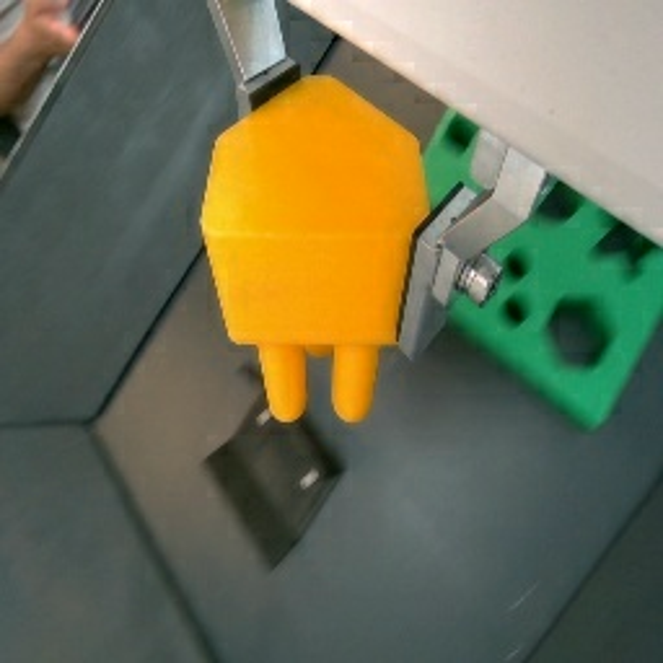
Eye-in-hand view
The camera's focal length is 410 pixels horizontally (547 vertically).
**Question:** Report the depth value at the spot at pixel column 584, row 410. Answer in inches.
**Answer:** 13.2 in.

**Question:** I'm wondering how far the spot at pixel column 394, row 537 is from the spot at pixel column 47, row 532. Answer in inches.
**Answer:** 16.0 in.

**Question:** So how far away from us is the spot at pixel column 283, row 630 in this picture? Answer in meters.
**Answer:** 0.436 m.

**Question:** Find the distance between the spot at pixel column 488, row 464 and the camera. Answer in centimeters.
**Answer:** 39.7 cm.

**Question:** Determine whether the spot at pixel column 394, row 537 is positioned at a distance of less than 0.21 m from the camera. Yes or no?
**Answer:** No.

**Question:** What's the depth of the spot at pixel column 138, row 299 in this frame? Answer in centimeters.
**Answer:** 52.8 cm.

